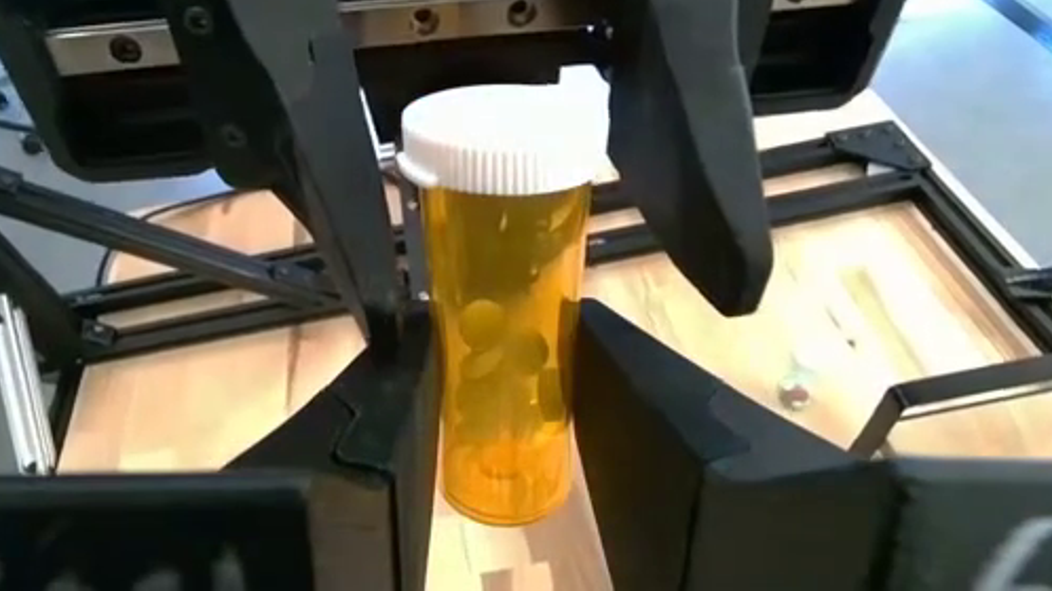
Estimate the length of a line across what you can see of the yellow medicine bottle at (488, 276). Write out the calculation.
Real span ≈ 6.5 cm
Edge pixels: (464, 513), (508, 84)
Span in the image = sqrt((508 - 464)^2 + (513 - 84)^2) = 431 px
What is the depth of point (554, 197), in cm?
8.8
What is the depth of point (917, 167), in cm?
56.0
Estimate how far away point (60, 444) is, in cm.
53.9
